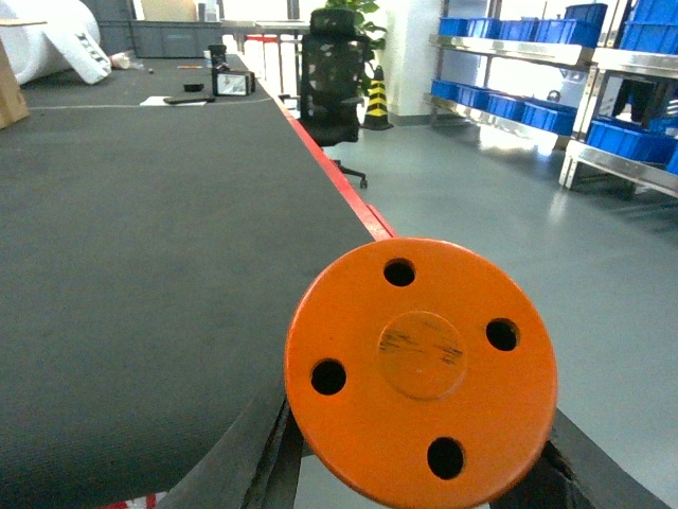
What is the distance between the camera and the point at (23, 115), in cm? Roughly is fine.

121 cm

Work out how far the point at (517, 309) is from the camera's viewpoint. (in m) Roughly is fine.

0.07 m

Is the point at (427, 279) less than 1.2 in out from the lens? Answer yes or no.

No

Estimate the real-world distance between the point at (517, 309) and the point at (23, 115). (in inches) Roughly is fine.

61 in

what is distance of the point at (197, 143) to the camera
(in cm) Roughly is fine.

103 cm

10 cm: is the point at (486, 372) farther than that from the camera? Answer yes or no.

No

